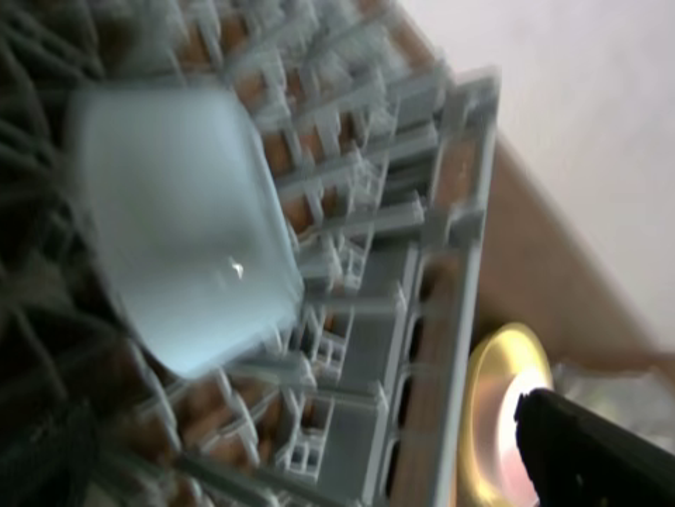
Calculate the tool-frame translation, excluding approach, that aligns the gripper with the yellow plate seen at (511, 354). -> right: 21.6 centimeters, then down: 22.9 centimeters
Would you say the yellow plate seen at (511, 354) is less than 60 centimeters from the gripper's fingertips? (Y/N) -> Y
